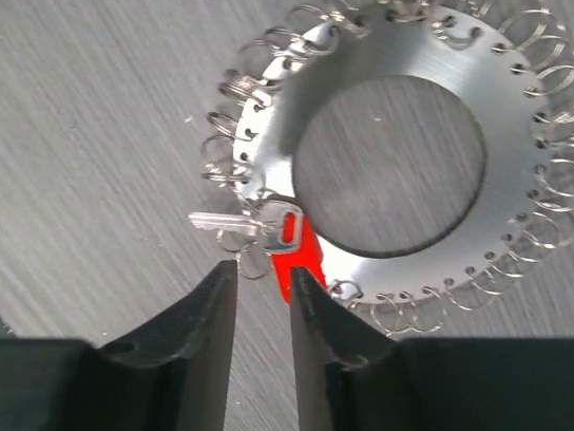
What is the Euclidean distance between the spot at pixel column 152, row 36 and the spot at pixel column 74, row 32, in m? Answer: Best guess: 0.036 meters.
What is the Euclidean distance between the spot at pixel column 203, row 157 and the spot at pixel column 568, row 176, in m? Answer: Best guess: 0.164 meters.
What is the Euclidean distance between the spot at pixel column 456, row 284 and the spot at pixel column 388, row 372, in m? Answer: Best guess: 0.188 meters.
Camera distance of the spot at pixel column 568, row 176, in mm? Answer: About 186 millimeters from the camera.
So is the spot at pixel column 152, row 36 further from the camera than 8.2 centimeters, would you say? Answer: Yes
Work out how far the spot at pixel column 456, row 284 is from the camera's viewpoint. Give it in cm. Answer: Estimated at 21.2 centimeters.
